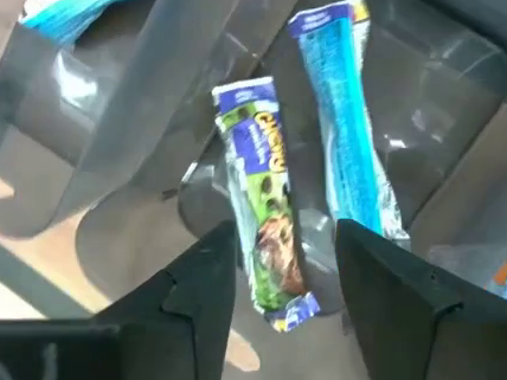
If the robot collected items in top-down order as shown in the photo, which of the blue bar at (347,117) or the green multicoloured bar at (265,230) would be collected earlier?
the blue bar
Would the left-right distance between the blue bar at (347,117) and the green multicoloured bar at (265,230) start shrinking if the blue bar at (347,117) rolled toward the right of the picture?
no
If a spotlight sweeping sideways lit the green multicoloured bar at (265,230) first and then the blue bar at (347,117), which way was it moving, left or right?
right
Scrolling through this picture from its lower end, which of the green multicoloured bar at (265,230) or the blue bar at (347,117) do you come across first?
the green multicoloured bar
